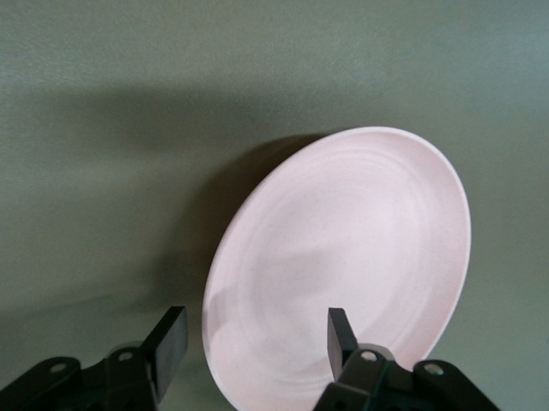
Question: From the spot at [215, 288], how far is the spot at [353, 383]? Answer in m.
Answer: The segment joining the spot at [215, 288] and the spot at [353, 383] has a length of 0.098 metres.

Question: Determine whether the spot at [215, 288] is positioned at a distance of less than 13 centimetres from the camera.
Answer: No.

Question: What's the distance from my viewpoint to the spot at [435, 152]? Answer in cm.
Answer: The range from the camera to the spot at [435, 152] is 20.3 centimetres.

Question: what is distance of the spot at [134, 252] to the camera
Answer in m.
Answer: In this image, the depth of the spot at [134, 252] is roughly 0.172 metres.

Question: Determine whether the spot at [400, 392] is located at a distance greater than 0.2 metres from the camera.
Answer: No.

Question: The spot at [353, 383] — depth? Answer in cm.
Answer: The distance between the lens and the spot at [353, 383] is 9.4 centimetres.

